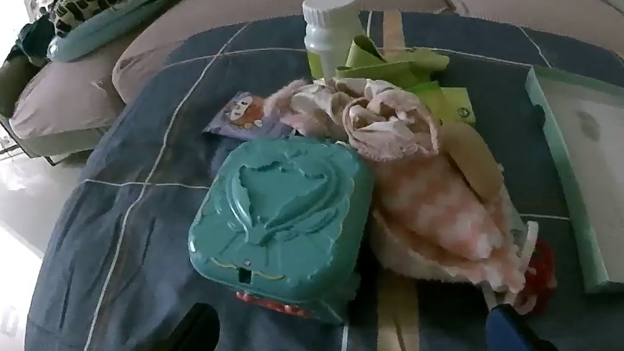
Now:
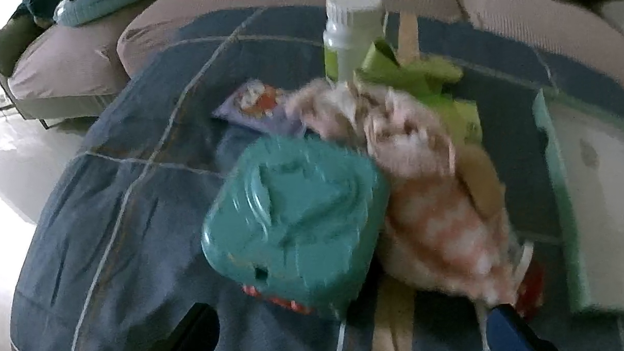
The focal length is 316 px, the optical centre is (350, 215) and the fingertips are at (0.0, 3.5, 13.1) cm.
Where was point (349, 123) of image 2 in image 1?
[328, 116]
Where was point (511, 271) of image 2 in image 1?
[516, 253]
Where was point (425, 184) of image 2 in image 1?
[412, 169]
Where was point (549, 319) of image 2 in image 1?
[565, 300]
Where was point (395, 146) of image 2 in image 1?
[374, 132]
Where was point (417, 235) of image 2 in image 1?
[409, 223]
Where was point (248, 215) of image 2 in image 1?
[229, 218]
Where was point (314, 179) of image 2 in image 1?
[293, 175]
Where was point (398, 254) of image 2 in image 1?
[391, 245]
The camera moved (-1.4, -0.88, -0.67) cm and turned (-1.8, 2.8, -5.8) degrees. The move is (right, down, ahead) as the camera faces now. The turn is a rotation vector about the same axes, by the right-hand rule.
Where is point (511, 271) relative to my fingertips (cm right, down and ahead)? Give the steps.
Same point in image 1: (516, 253)
Lens distortion: too large to triangulate
Depth ~ 16.4 cm
Right of the camera ~ 9.3 cm
Down from the camera ~ 3.3 cm
From the fingertips = (right, down, depth) - fingertips = (9.3, 3.3, 16.4) - (0.0, 3.5, 13.1) = (9.3, -0.2, 3.3) cm
Between the fingers? no
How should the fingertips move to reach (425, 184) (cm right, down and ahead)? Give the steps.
Same point in image 1: (412, 169)
Lens distortion: small
With the camera's turn undone = (412, 169) rotated by (1.8, -2.8, 5.8) degrees = (401, 165)
Parallax in x = 401 - 425 = -24 px
Pixels from centre = 401 - 350 = 51 px
Depth = (focal length * move right - pixels from centre * move ahead) / parallax = (316 * (-1.4) - 51 * (-0.67)) / (-24) = (-442.4 - (-34.17)) / (-24) = -408.23 / (-24) = 17.0 cm
Right of the camera = (x - centre x) * depth / focal length = (425 - 350) * 17.0 / 316 = 4.0 cm
Down from the camera = (y - centre y) * depth / focal length = (184 - 215) * 17.0 / 316 = -1.7 cm
From the fingertips = (right, down, depth) - fingertips = (4.0, -1.7, 17.0) - (0.0, 3.5, 13.1) = (4.0, -5.2, 3.9) cm
Between the fingers? no
